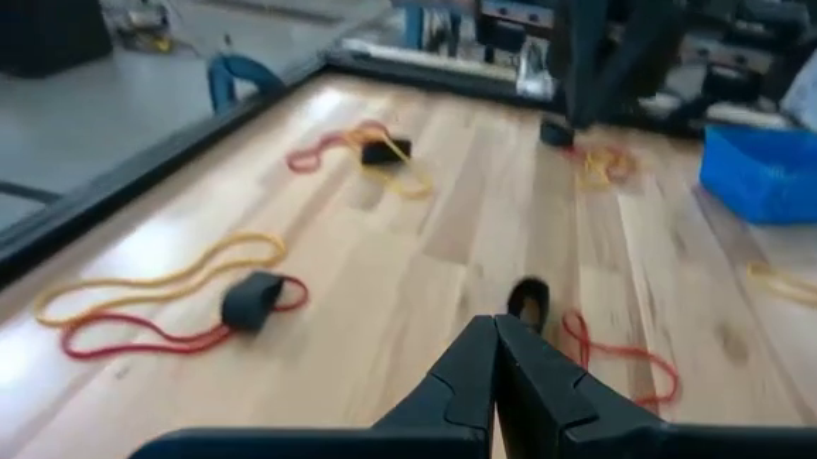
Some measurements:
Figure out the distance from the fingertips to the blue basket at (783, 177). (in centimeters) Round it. 45 cm.
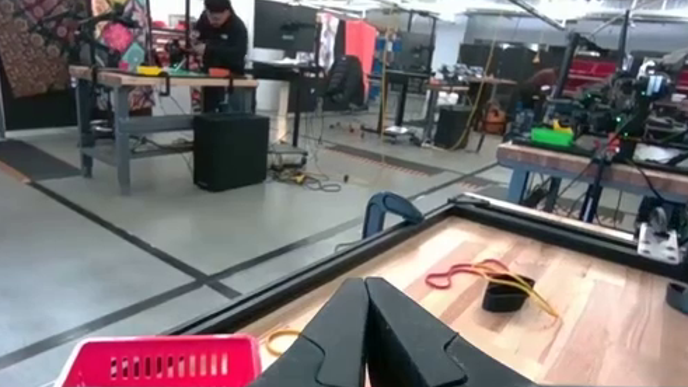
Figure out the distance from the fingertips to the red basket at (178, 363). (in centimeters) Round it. 22 cm.
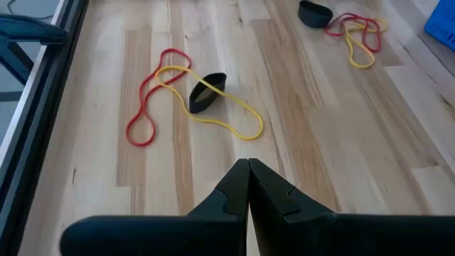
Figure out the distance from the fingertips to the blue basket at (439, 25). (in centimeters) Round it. 41 cm.
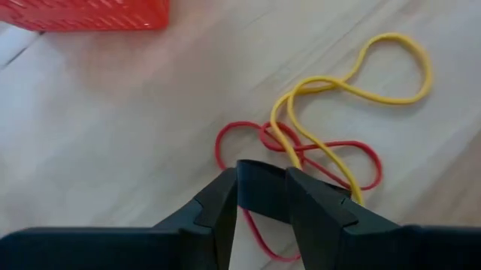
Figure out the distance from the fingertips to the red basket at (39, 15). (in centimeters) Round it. 15 cm.
